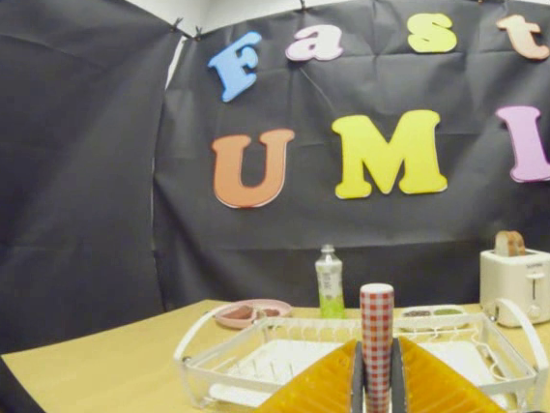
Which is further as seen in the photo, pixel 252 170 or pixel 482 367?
pixel 252 170

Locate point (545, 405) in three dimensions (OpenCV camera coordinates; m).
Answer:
(0.270, 0.263, 0.171)

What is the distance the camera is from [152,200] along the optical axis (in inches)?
45.11

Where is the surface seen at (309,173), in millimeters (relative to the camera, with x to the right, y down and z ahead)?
(112, -124, 1024)

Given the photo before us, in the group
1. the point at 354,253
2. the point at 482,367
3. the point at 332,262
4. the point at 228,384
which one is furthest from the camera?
the point at 354,253

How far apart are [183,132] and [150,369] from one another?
3.221 ft

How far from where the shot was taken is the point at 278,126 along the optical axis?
1.080 m

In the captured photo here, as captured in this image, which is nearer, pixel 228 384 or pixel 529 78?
pixel 228 384

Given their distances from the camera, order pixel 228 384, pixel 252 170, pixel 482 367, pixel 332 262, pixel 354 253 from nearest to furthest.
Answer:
1. pixel 228 384
2. pixel 482 367
3. pixel 332 262
4. pixel 354 253
5. pixel 252 170

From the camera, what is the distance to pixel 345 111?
1.009 metres

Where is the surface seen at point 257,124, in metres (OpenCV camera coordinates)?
(-0.078, -0.339, 1.109)

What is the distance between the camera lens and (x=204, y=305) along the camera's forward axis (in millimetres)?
928

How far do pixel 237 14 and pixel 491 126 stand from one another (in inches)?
53.44

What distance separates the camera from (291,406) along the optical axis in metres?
0.082

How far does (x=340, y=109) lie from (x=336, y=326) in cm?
82.0

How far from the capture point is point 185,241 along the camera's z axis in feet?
3.660

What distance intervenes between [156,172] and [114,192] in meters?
0.214

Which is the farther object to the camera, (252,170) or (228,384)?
(252,170)

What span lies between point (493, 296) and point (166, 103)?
137.5 cm

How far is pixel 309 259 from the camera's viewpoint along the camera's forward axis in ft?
3.215

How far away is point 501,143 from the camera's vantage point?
2.570 ft

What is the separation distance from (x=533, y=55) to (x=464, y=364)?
1.248m

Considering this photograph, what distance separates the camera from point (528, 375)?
0.177 metres
